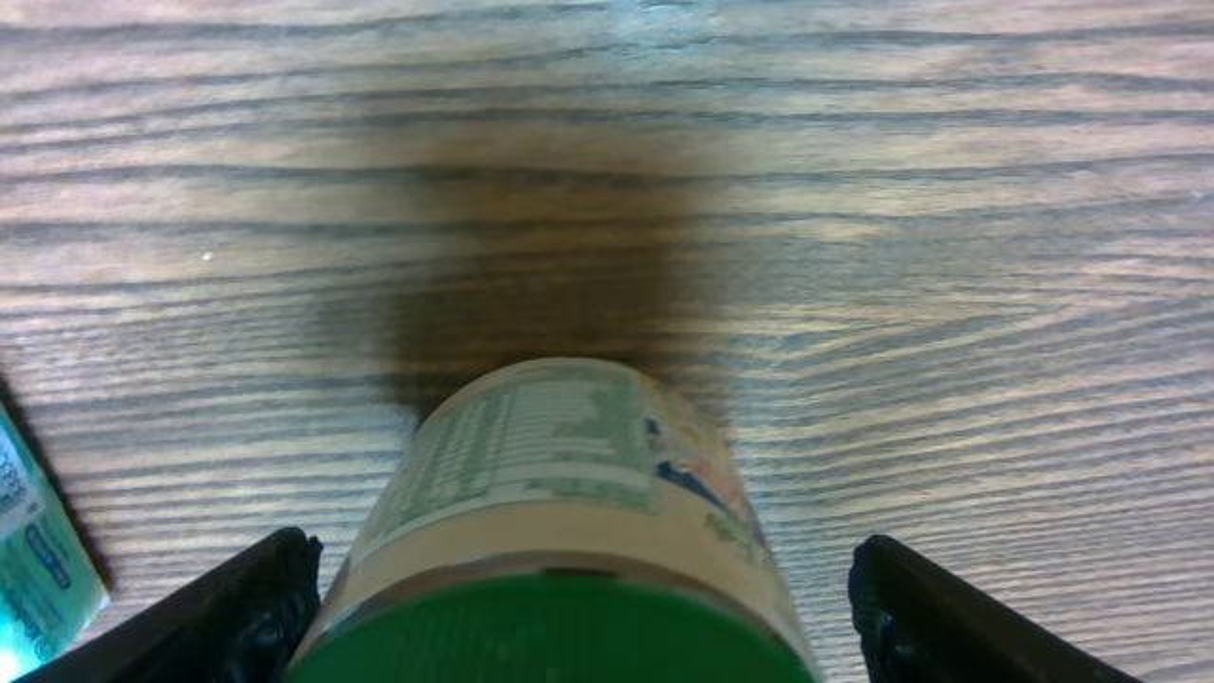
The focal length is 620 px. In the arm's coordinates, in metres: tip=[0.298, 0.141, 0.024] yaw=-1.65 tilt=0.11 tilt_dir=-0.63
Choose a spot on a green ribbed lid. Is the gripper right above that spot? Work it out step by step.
Green ribbed lid: pixel (537, 628)
Going straight down, the gripper lands at: (592, 459)
Offset right in the image ≈ -0.008 m
Offset up in the image ≈ 0.021 m (as if seen from straight overhead; perspective puts the point's pixel below the landing spot)
Image right, in the arm's axes = (cos(yaw), sin(yaw)) = (cos(-1.65), sin(-1.65)) = (-0.079, -0.997)
Image up, in the arm's axes = (-sin(yaw), cos(yaw)) = (0.997, -0.079)
Move = offset right × image right + offset up × image up = -0.008 × (-0.079, -0.997) + 0.021 × (0.997, -0.079) = (0.022, 0.006) m
Target = tip + move = (0.298, 0.141) + (0.022, 0.006) = (0.320, 0.147) m
Length of the move = √(0.022² + 0.006²) = 0.023 m
Lined up (within 0.02 m)? 0.023 ≥ 0.02, so no
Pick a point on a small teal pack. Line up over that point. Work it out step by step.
Small teal pack: pixel (52, 589)
Going straight down, the gripper lands at: (592, 459)
Offset right in the image ≈ -0.105 m
Offset up in the image ≈ -0.020 m
Image right, in the arm's axes = (cos(yaw), sin(yaw)) = (cos(-1.65), sin(-1.65)) = (-0.079, -0.997)
Image up, in the arm's axes = (-sin(yaw), cos(yaw)) = (0.997, -0.079)
Move = offset right × image right + offset up × image up = -0.105 × (-0.079, -0.997) + (-0.020) × (0.997, -0.079) = (-0.012, 0.106) m
Target = tip + move = (0.298, 0.141) + (-0.012, 0.106) = (0.286, 0.247) m
Length of the move = √((-0.012)² + 0.106²) = 0.107 m
Lined up before the move (within 0.02 m)? 0.107 ≥ 0.02, so no
